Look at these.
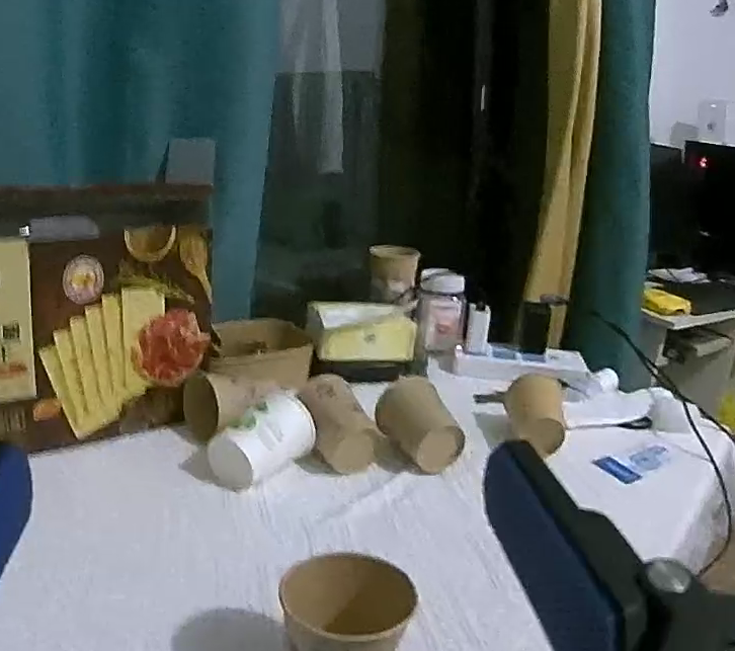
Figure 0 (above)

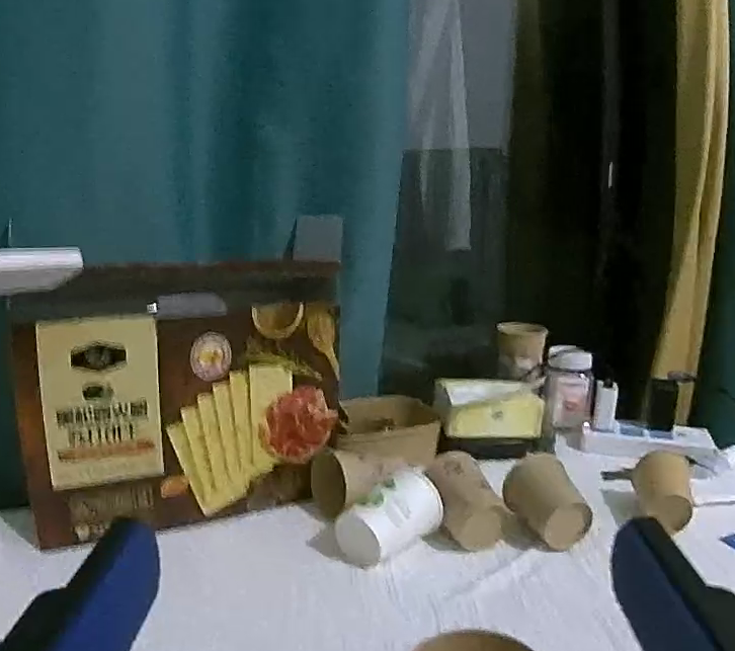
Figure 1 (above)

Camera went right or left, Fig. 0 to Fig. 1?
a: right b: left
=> b: left
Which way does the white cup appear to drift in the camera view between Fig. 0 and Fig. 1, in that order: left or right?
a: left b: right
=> b: right
